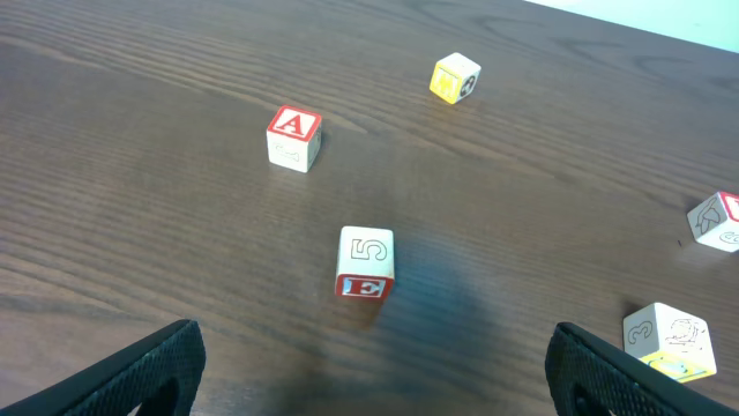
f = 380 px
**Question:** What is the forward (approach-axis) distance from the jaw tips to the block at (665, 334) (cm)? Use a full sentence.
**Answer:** The remaining forward travel before the fingers are even with the block at (665, 334) is 8.2cm.

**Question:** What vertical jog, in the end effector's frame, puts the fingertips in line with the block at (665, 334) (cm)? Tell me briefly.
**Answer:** You'd move 7.9cm down.

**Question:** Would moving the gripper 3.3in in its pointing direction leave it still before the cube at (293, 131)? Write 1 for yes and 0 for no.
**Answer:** 1

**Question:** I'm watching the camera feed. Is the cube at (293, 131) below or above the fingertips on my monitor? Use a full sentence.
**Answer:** The cube at (293, 131) appears above the fingertips in the picture.

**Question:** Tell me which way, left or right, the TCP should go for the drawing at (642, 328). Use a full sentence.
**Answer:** To grasp the drawing at (642, 328), the jaws have to slide right.

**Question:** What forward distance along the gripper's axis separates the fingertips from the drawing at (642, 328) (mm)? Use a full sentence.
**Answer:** Along the tool axis, the drawing at (642, 328) sits beyond the tool tip by 94mm.

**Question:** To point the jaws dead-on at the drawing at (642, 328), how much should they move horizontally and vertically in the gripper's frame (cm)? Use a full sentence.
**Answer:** It's 15.9cm to the right and 8.7cm down in the gripper's frame.

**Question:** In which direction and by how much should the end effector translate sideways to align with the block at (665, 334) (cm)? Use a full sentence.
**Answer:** The left/right gap between the gripper fingers and the block at (665, 334) measures 16.2cm to the right.

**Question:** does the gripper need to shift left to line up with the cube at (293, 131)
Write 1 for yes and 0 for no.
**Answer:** 1

